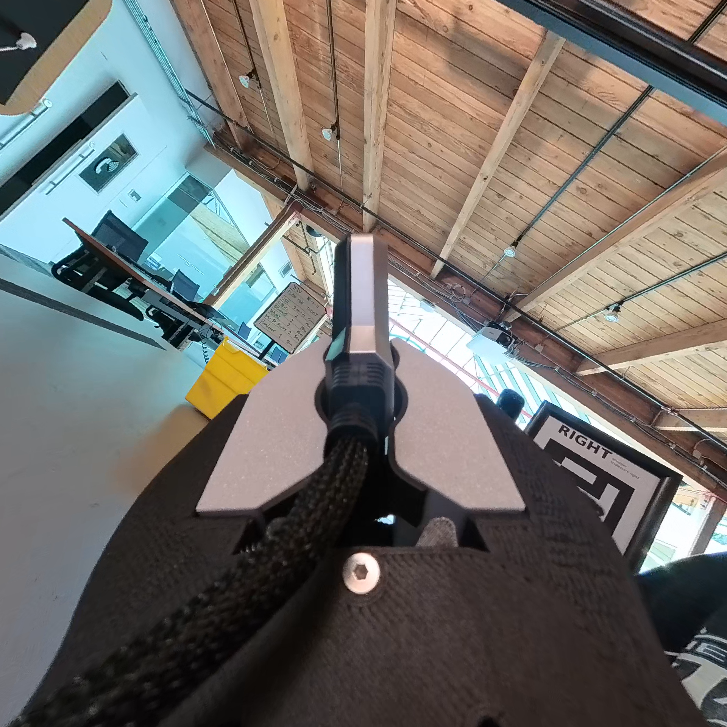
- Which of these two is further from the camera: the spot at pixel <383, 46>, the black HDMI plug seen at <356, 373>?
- The spot at pixel <383, 46>
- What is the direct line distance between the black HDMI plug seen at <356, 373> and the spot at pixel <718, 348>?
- 442.2 centimeters
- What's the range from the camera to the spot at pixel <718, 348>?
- 291.7 centimeters
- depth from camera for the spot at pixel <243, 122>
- 469.7 centimeters
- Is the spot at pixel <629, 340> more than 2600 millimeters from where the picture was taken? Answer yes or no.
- Yes
